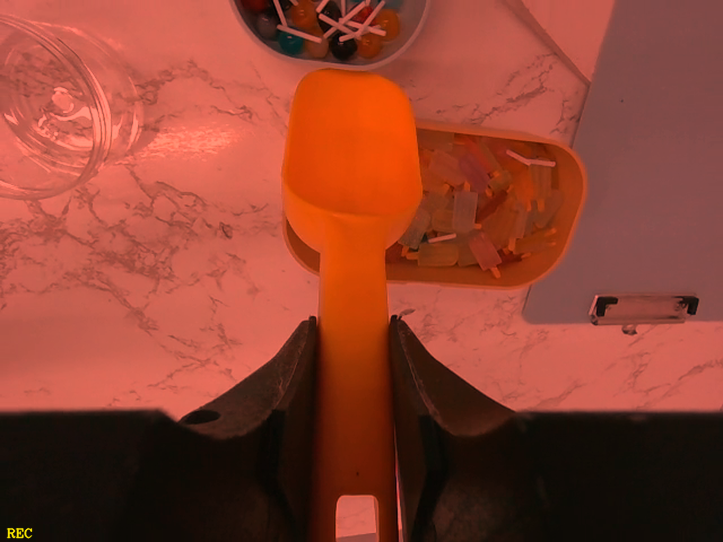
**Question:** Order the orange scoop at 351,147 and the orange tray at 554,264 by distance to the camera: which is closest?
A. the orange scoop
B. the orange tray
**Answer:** A. the orange scoop

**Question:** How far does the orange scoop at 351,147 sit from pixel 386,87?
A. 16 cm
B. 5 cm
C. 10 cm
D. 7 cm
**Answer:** B. 5 cm

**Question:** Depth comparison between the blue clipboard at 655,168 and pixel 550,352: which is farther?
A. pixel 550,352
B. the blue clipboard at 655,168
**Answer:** A. pixel 550,352

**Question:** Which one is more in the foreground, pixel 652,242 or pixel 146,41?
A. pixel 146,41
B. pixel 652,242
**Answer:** A. pixel 146,41

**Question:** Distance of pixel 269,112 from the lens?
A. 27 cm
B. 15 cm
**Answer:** A. 27 cm

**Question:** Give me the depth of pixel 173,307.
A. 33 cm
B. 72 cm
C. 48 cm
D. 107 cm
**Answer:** A. 33 cm

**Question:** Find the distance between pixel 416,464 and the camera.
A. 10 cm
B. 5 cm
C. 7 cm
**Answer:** C. 7 cm

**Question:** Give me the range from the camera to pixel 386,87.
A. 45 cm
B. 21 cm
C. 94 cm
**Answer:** B. 21 cm

